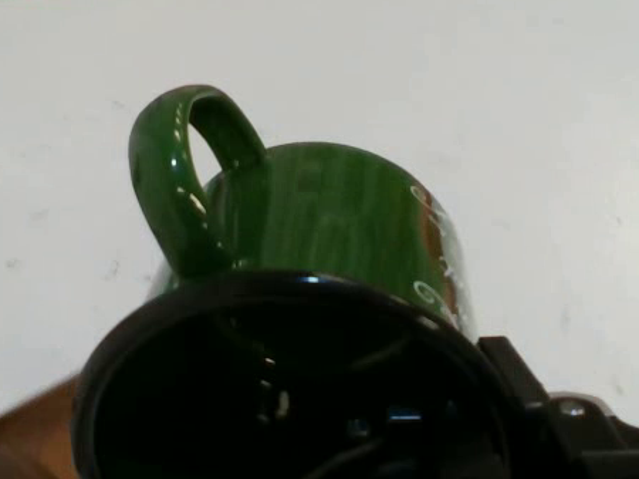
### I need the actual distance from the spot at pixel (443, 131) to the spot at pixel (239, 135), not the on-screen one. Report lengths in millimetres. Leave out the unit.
378

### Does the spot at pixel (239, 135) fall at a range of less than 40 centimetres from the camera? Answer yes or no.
Yes.

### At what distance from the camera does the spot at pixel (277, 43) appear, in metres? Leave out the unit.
0.624

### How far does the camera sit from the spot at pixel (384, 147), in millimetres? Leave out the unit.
545

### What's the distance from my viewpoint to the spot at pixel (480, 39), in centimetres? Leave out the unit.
59.0

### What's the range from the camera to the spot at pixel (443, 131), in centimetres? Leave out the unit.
54.5

